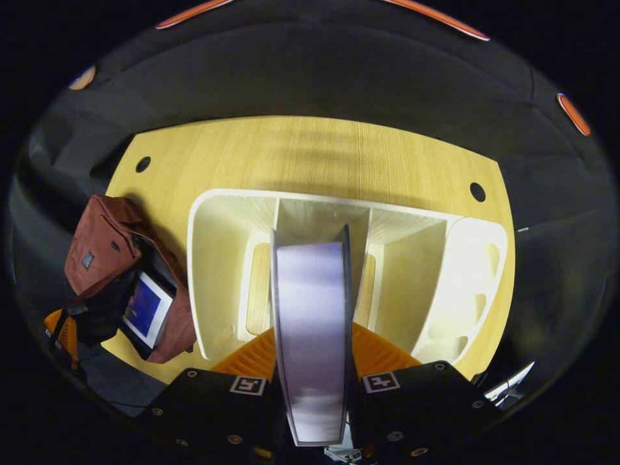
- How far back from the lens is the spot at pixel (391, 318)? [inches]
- 10.6 inches
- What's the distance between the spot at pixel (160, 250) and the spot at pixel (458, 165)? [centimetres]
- 68.3 centimetres
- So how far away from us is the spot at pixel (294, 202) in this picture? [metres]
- 0.183 metres
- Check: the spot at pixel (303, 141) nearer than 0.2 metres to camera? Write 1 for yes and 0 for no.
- 0
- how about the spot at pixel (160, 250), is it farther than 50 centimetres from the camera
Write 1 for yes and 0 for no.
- 0
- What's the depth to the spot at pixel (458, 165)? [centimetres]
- 39.4 centimetres
